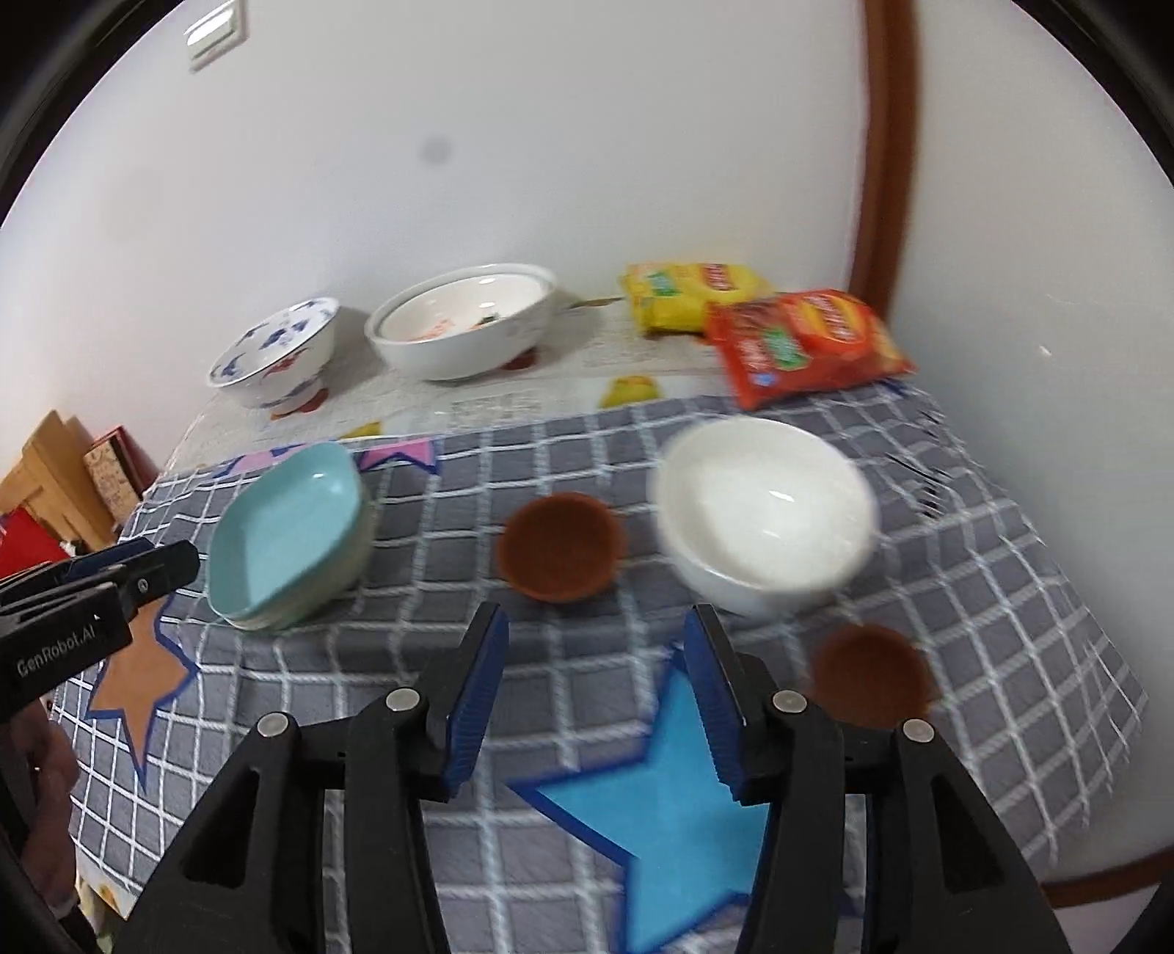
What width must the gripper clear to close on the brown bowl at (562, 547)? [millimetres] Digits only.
64

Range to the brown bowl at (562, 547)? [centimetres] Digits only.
22.5

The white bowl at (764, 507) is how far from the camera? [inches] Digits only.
9.0

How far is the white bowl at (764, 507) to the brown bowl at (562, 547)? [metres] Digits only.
0.108

